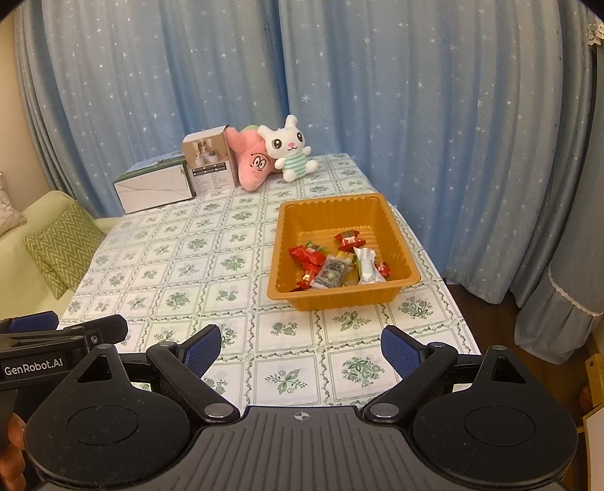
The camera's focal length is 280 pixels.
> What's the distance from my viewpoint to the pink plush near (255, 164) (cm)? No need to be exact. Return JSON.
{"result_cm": 78}
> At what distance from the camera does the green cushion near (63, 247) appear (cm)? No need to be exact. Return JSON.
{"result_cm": 104}
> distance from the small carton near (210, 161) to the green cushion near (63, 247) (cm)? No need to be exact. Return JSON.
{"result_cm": 98}
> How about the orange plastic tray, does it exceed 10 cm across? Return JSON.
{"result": true}
